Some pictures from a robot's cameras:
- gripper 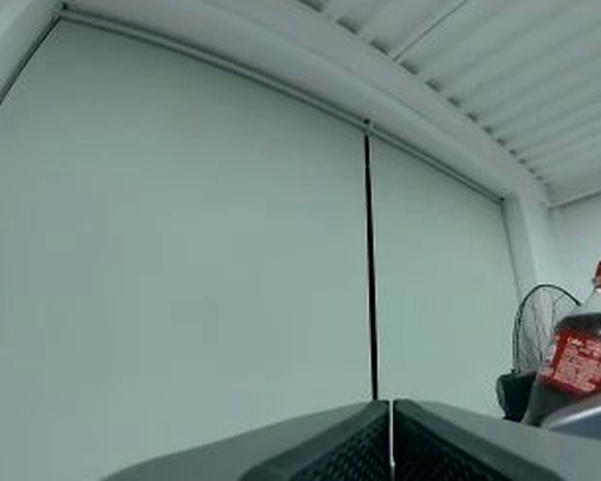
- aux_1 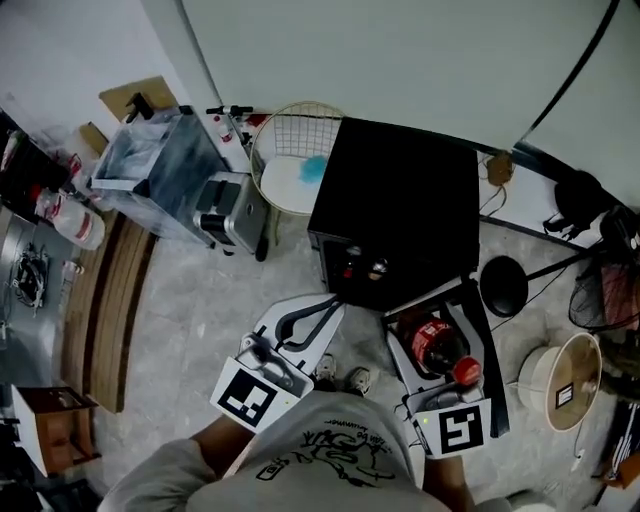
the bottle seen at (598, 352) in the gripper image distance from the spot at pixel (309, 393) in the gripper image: 1.16 metres
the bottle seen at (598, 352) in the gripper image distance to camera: 0.09 metres
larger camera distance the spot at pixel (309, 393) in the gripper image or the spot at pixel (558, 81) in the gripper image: the spot at pixel (558, 81) in the gripper image
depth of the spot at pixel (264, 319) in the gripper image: 1.13 metres
